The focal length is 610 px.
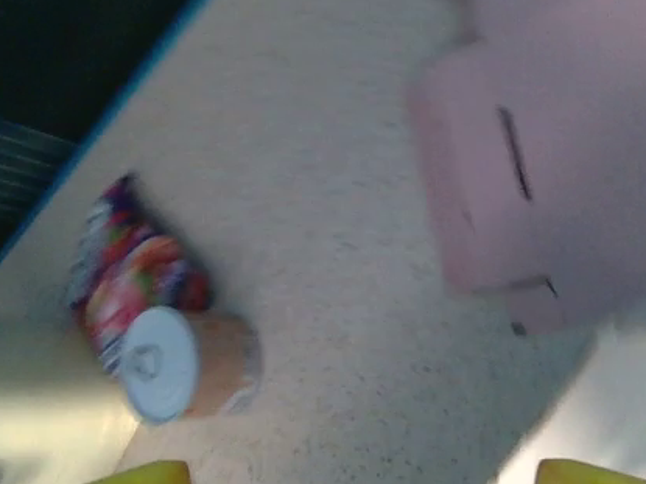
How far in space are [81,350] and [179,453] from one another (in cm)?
11.7

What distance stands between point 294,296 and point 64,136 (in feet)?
1.127

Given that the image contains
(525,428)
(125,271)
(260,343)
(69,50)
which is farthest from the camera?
(69,50)

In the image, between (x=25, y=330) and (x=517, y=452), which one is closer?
(x=517, y=452)

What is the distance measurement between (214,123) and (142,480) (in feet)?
1.409

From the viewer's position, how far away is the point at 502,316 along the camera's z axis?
0.321 metres

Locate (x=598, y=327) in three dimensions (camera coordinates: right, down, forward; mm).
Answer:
(135, 42, 290)

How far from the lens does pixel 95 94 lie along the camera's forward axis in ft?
1.951

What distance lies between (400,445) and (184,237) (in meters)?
0.244

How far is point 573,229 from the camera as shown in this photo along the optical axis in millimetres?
293

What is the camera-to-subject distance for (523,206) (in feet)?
1.006

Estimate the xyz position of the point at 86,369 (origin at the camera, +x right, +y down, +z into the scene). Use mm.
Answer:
(-184, 100, 480)

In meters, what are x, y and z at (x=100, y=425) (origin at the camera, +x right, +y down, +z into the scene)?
(-0.167, 0.138, 0.460)

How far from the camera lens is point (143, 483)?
82 mm

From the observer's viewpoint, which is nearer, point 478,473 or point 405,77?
point 478,473

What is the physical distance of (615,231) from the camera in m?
0.281

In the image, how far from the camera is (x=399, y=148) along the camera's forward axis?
1.241ft

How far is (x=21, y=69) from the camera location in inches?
21.34

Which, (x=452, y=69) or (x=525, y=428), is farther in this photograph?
(x=452, y=69)

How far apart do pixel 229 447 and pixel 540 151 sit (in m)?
0.289

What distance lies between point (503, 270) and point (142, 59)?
42.0cm

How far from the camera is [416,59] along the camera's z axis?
0.380 meters

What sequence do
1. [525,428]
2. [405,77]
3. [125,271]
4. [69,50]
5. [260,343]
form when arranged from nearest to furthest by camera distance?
[525,428], [405,77], [260,343], [125,271], [69,50]
